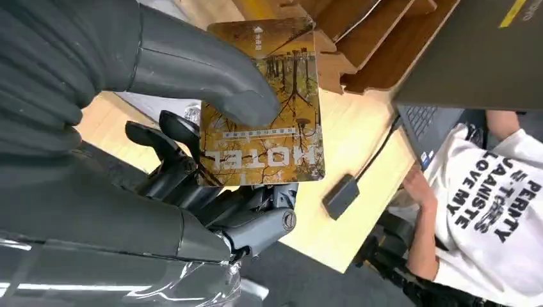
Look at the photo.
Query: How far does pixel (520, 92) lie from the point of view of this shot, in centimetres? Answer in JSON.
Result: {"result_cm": 33.5}
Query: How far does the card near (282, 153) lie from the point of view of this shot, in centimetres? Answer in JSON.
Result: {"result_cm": 11.9}
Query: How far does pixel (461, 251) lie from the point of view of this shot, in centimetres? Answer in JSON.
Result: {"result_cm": 90.9}
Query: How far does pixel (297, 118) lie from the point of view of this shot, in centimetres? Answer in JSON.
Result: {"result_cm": 11.9}
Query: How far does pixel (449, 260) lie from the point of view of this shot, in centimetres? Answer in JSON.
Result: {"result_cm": 91.4}
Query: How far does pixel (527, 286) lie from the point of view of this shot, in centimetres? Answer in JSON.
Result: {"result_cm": 79.0}
